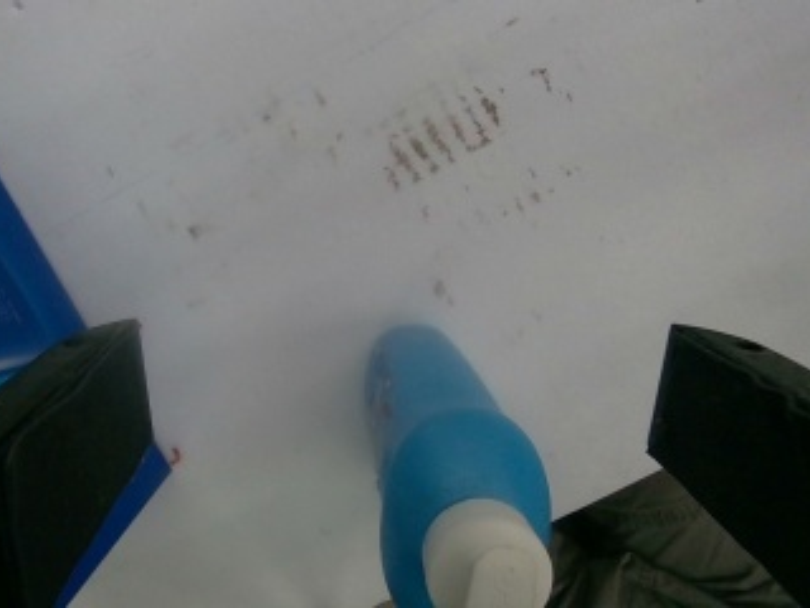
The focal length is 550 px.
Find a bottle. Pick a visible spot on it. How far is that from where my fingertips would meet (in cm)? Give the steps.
Where the fingertips would meet: at (388, 340), depth: about 11.4 cm
Bottle: at (461, 477), depth: about 15.7 cm
Ahead = object depth - fingertip depth = 15.7 - 11.4 = 4.3 cm
Right of the fingertips: about 2.5 cm
Down from the fingertips: about 4.2 cm
Total distance = sqrt(ahead^2 + right^2 + down^2) = sqrt(4.3^2 + 2.5^2 + 4.2^2) = 6.5 cm
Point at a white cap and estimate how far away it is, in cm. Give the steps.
Pixel: (489, 571)
Edge pixels: (423, 553), (545, 553)
Size in pixels = 545 - 423 = 122 px
Real size: about 3.0 cm
Depth = focal length * real size / size in pixels = 550 * 3.0 / 122 = 13.5 cm
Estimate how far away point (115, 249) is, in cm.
31.8
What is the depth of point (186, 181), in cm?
31.3
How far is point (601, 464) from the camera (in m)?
0.334
